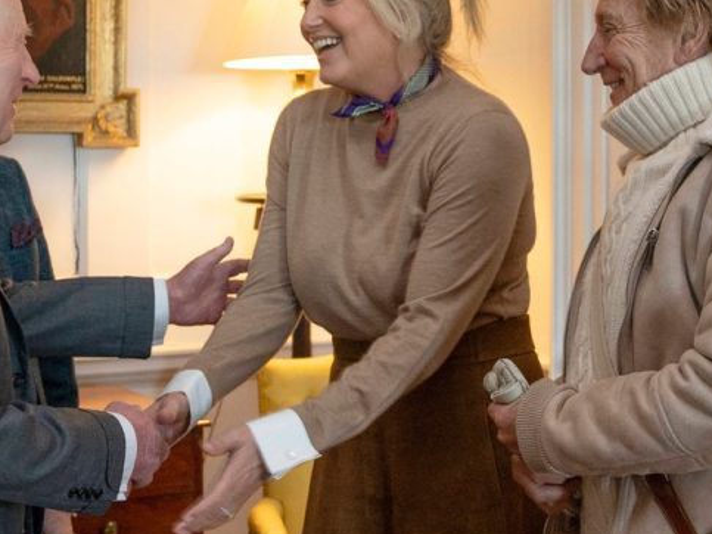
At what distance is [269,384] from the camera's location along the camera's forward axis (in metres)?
3.58

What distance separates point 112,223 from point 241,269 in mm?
1422

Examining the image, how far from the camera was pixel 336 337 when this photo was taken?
8.66 ft

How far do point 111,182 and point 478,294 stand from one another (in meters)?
1.94

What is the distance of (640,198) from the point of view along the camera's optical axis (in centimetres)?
185

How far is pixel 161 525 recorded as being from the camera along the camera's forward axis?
11.5ft

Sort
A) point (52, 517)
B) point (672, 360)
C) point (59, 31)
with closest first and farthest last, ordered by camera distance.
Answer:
point (672, 360) → point (52, 517) → point (59, 31)

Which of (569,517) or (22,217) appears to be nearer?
(569,517)

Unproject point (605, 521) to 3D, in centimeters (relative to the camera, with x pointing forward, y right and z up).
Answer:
(190, 35, -36)

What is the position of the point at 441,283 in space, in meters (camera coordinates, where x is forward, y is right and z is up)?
(2.36, 0.15, -0.03)

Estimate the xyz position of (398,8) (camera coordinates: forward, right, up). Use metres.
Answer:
(2.50, 0.08, 0.48)

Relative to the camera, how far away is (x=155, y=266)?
4170mm

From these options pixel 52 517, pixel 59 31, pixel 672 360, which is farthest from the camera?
pixel 59 31

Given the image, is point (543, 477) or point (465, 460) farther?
point (465, 460)

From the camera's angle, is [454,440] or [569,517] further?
[454,440]

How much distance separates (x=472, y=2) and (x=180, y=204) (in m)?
1.84

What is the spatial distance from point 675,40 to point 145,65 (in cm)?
252

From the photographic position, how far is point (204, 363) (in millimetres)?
2607

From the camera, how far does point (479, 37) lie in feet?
8.53

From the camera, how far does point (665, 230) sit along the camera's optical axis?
179 cm

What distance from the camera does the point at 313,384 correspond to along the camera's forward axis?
361cm

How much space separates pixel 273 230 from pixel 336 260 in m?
0.23

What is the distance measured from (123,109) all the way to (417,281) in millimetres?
1886
